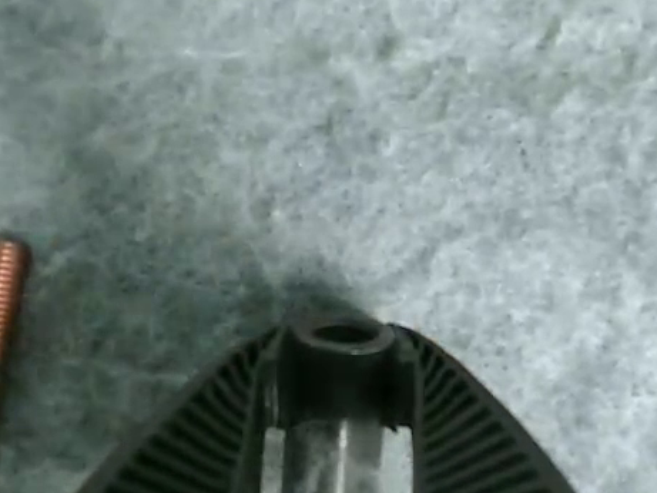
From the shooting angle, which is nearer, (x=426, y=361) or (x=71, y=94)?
(x=426, y=361)

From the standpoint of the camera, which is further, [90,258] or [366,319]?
[90,258]

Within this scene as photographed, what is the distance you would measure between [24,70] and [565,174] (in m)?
0.127

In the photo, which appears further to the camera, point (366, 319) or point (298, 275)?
point (298, 275)

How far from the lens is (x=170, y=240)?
0.479ft

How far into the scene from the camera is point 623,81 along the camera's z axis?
139 millimetres

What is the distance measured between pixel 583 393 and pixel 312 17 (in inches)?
4.08

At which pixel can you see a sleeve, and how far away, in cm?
(335, 452), 11.4 cm

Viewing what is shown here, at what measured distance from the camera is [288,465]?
0.120m

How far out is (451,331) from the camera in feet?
0.451

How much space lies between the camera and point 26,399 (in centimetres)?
14.7

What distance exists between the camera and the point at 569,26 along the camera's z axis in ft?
0.468

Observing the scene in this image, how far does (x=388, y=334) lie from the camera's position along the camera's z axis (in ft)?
0.382

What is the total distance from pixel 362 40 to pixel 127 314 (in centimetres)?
8.1

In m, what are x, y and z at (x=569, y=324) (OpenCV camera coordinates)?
(0.051, 0.017, 0.135)

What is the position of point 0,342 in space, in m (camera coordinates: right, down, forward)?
(-0.069, 0.020, 0.143)

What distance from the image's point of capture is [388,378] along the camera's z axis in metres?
0.114

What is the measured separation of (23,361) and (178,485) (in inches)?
3.01
